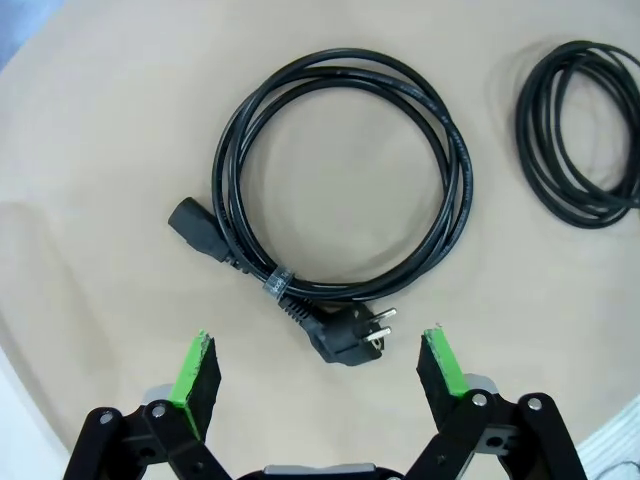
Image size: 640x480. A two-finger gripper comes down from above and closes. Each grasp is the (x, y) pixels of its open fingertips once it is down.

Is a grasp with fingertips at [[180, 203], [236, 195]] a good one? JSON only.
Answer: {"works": false, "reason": "too_narrow"}

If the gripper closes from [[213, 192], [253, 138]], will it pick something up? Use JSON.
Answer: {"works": false, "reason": "too_narrow"}

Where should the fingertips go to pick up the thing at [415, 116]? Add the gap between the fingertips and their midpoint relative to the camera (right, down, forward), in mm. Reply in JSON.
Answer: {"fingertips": [[399, 234], [450, 272]], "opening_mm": 43, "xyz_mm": [68, 4, 224]}

